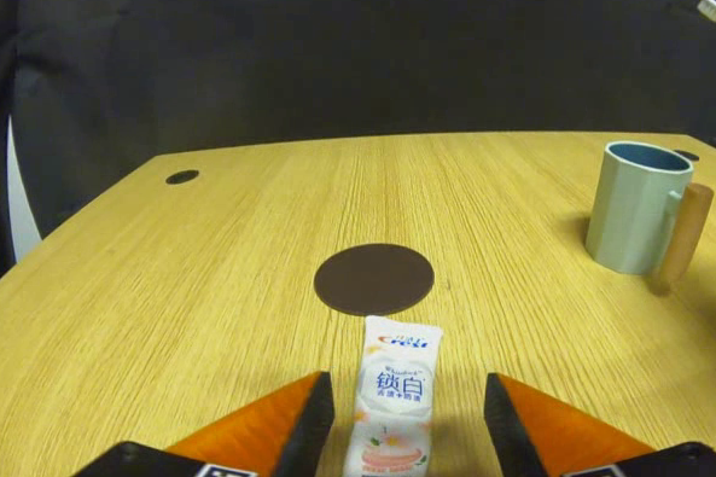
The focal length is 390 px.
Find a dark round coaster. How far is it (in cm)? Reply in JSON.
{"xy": [372, 279], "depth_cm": 30.2}
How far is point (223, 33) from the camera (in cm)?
50.1
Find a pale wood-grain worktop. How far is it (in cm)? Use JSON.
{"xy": [144, 301], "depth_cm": 26.9}
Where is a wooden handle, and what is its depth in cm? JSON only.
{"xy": [685, 233], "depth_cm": 22.0}
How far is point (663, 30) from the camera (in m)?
0.54
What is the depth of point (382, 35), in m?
0.54
